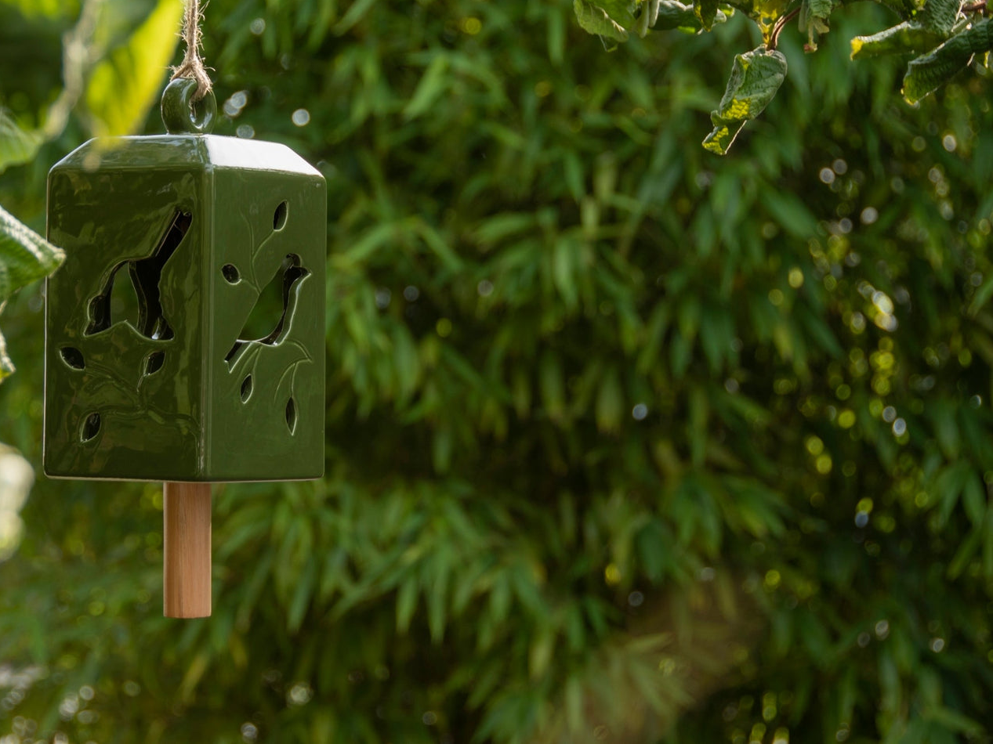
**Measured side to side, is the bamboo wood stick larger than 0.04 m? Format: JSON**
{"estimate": false}

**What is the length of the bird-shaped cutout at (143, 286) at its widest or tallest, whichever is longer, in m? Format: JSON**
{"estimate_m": 0.083}

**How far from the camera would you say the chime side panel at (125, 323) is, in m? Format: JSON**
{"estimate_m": 0.805}

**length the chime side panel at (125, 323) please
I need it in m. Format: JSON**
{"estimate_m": 0.148}

